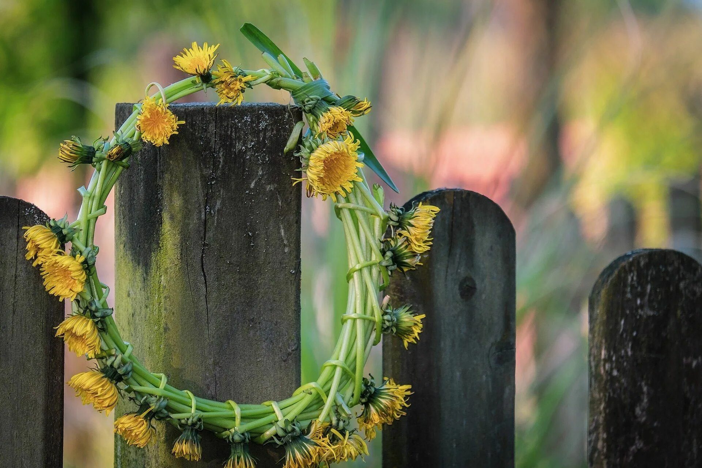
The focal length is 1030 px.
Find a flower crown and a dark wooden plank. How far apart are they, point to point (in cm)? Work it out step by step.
Flower crown: at (364, 276), depth ≈ 60.0 cm
Dark wooden plank: at (458, 341), depth ≈ 69.7 cm
Difference across the image ≈ 8.1 cm
Depth difference = 69.7 - 60.0 = 9.7 cm
Total distance = sqrt(difference across the image^2 + depth difference^2) = sqrt(8.1^2 + 9.7^2) = 12.6 cm
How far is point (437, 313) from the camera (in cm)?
69.0
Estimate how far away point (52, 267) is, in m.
0.562
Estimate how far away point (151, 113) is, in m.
0.563
